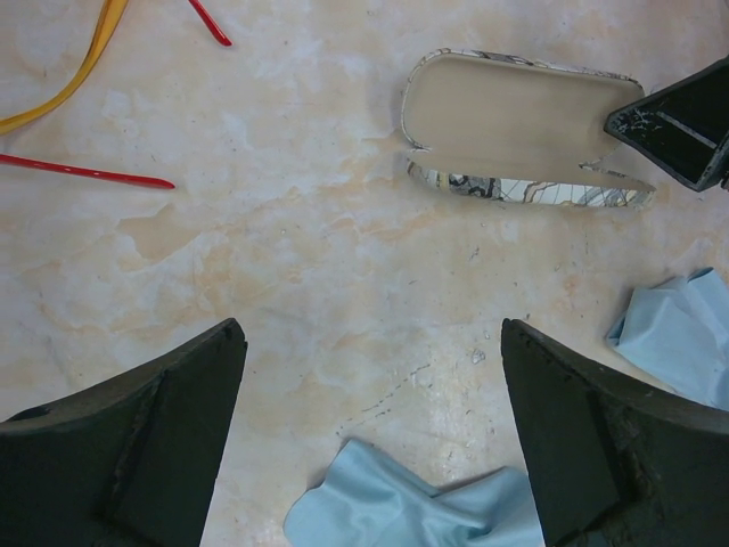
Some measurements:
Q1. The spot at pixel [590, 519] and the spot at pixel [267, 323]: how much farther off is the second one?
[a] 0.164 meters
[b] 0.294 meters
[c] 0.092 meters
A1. [a]

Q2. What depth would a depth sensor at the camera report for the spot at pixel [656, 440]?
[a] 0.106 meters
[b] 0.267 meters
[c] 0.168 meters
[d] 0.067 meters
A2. [d]

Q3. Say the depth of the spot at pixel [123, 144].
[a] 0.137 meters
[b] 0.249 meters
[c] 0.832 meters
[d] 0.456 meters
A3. [b]

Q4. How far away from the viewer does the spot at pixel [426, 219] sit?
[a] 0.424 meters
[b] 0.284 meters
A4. [b]

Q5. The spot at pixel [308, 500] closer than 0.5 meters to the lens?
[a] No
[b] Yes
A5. [b]

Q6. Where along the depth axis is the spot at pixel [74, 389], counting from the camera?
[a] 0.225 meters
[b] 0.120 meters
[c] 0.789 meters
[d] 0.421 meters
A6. [a]

